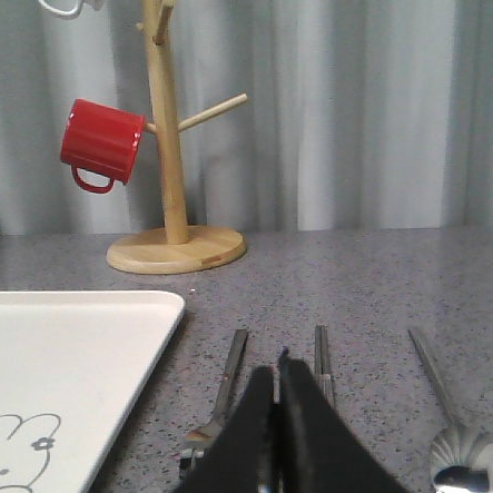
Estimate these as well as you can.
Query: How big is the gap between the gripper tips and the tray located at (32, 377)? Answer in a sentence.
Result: I estimate 11.4 inches.
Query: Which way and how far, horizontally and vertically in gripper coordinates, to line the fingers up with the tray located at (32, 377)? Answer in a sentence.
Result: Move 6.2 inches to the left and 5.0 inches down.
